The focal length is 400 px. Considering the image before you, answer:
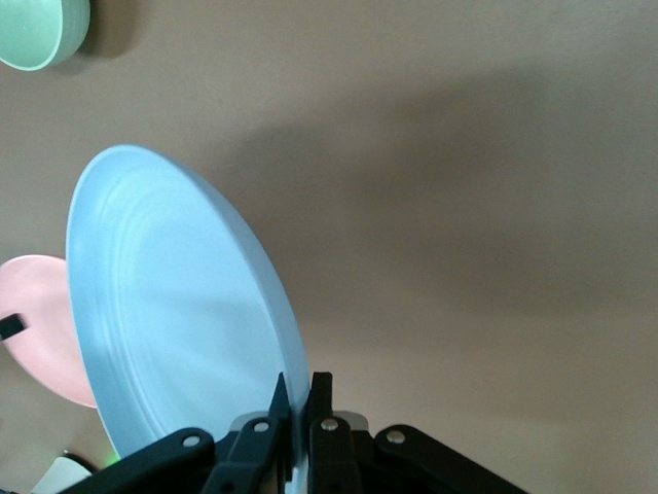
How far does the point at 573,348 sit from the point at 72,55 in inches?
22.18

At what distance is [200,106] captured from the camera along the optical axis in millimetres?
379

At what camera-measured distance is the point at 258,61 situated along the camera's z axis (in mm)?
340

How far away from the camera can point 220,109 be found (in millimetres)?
373

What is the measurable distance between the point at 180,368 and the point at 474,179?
0.254m

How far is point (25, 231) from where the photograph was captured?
0.560 meters

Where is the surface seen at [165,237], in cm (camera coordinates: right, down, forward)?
(-8.3, -0.6, 19.7)

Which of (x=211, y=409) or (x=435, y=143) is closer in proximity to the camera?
(x=211, y=409)

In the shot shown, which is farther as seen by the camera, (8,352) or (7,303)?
(8,352)

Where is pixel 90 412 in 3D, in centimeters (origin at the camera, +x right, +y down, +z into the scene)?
(-41.5, 28.2, 68.0)

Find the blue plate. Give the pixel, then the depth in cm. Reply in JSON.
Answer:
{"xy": [175, 320], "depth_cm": 21.6}

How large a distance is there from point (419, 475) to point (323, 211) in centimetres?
30.1

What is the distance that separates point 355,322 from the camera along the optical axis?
42.5 centimetres

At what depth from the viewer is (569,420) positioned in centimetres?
38.3

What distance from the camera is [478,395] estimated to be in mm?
408

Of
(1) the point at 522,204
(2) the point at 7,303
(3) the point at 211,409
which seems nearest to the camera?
(3) the point at 211,409

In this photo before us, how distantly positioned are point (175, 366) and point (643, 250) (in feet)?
1.108

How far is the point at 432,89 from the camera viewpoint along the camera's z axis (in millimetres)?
301
